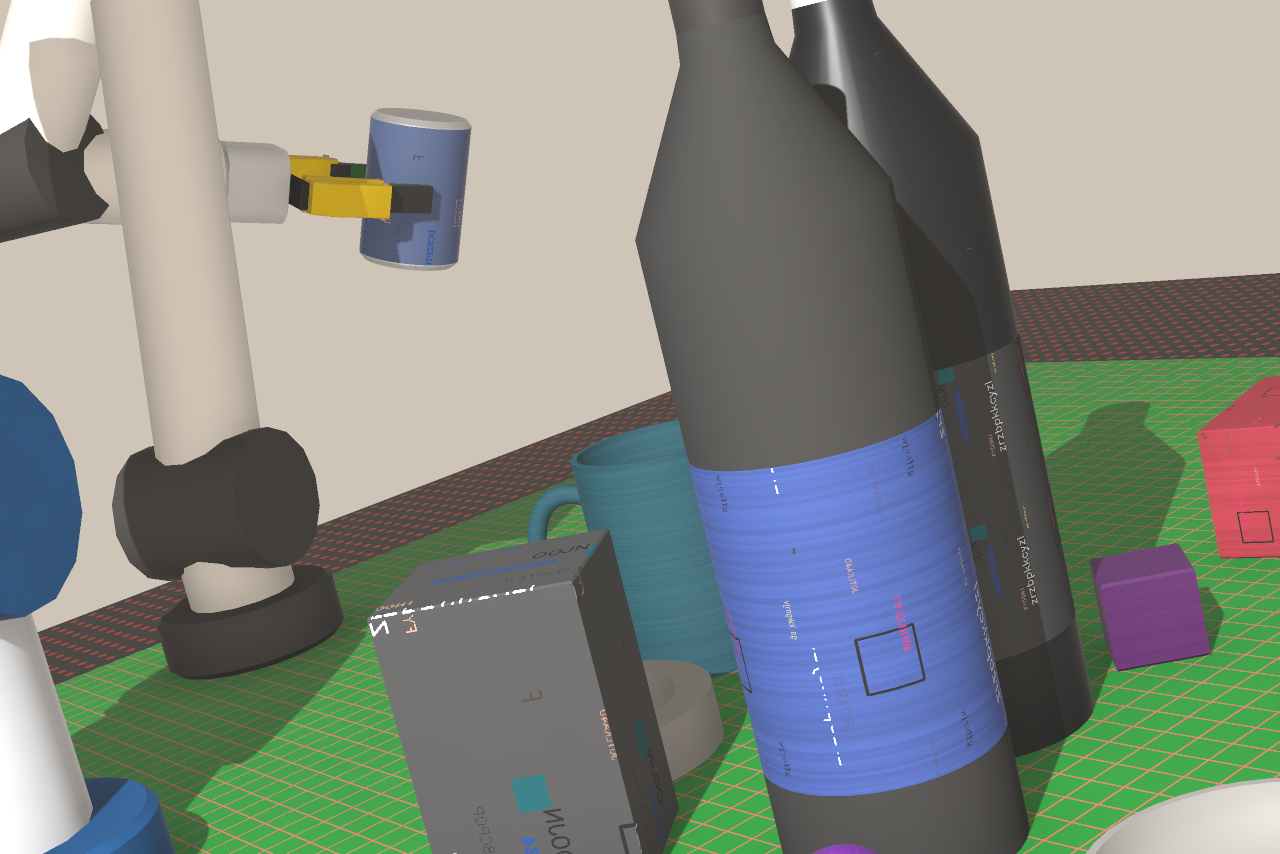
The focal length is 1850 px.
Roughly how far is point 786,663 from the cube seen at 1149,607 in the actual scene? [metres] 0.221 m.
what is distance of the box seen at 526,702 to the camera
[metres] 0.668 m.
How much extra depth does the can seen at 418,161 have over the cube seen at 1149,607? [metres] 0.571 m.
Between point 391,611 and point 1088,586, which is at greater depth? Point 1088,586.
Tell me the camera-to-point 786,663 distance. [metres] 0.612 m.
